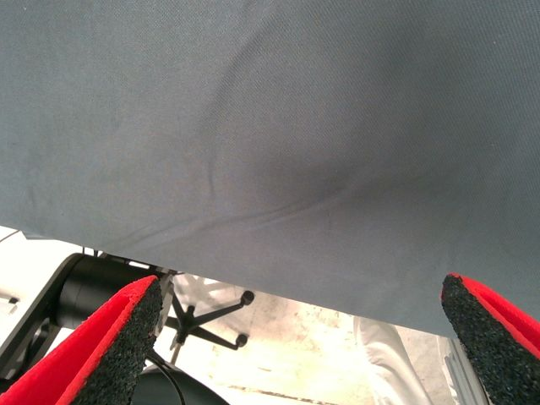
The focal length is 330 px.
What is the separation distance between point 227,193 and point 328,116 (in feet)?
0.249

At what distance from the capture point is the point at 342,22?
5.70 inches

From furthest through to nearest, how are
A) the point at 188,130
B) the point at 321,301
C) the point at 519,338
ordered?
1. the point at 321,301
2. the point at 188,130
3. the point at 519,338

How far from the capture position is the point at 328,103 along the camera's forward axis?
16.6 centimetres

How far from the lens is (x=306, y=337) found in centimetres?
191.3

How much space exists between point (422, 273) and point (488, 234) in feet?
0.158

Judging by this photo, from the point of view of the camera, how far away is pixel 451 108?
161 mm

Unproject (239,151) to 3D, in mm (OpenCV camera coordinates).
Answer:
(-17, -29, 186)

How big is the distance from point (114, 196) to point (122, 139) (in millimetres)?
44

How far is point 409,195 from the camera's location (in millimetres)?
192

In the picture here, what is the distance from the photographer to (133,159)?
0.194 metres

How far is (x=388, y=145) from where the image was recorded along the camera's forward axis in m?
0.175

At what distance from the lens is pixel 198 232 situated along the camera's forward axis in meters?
0.223

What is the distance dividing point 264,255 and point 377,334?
3.798 feet

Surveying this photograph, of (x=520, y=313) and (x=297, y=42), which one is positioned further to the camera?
(x=297, y=42)

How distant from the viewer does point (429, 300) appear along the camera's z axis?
9.41 inches

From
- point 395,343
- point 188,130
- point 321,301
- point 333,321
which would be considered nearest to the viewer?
point 188,130

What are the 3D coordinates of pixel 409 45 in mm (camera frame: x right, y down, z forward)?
(63, -71, 147)

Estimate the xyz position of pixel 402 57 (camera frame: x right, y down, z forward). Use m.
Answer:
(0.061, -0.067, 0.150)

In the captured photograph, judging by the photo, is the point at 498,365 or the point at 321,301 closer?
the point at 498,365

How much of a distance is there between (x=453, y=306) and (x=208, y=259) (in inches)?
6.92

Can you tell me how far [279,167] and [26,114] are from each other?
14.6 centimetres

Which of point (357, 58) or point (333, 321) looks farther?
point (333, 321)
